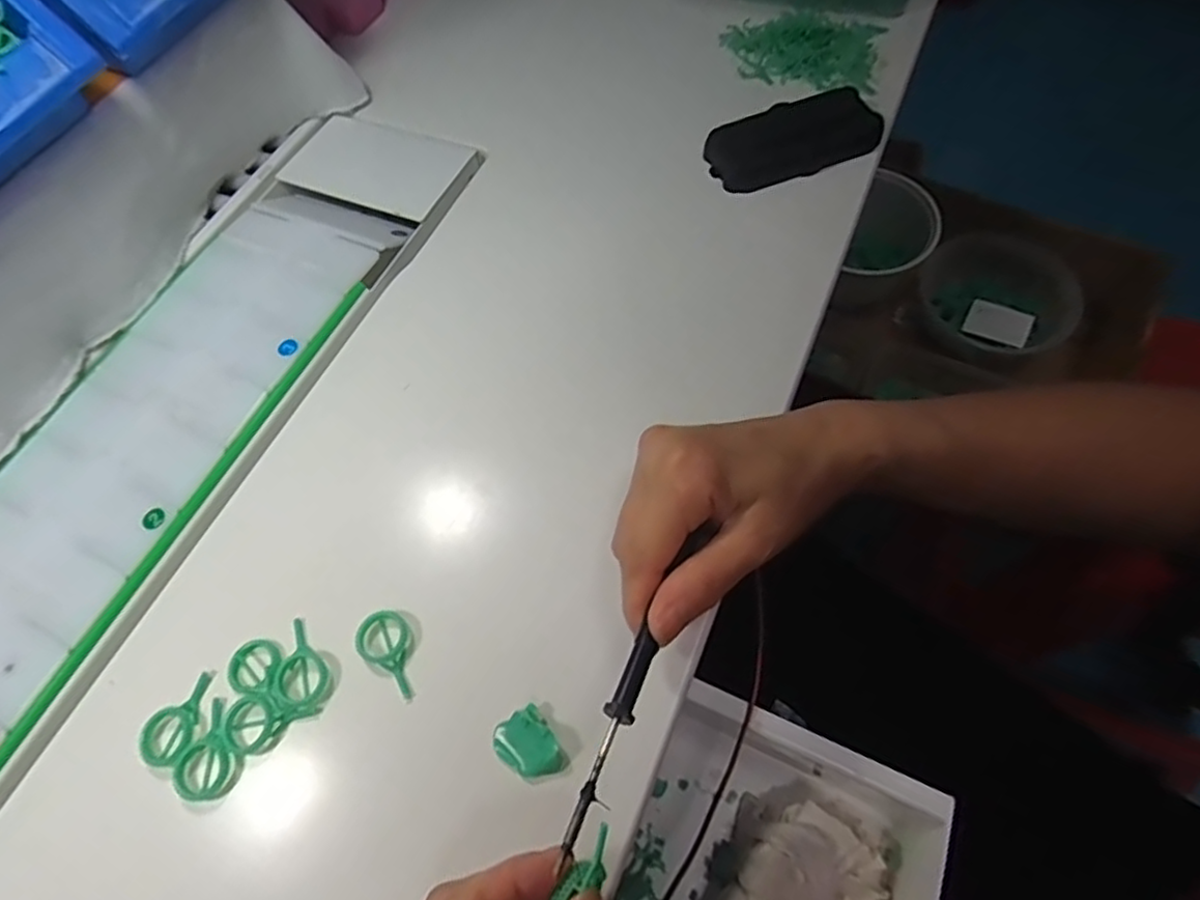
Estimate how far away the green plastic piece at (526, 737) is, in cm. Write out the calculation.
Endpoints: (514, 711), (555, 774)
True size ≈ 3.2 cm
Apparent size = √((555 − 514)² + (774 − 711)²) = 75 px
Focal length ≈ 660 px
Depth = focal length × true size ÷ apparent size = 660 × 3.2 ÷ 75 = 28.2 cm
